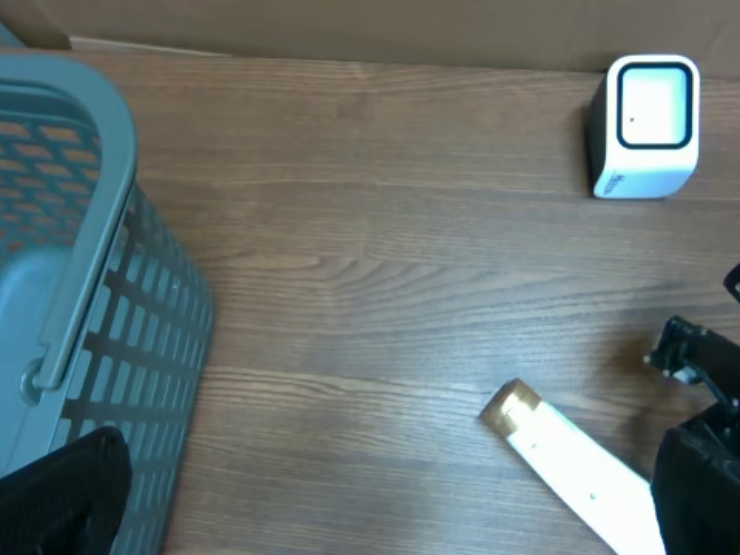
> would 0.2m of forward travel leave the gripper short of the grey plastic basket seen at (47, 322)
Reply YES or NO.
NO
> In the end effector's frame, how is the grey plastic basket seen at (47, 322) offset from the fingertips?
0.159m to the left, 0.050m down and 0.130m forward
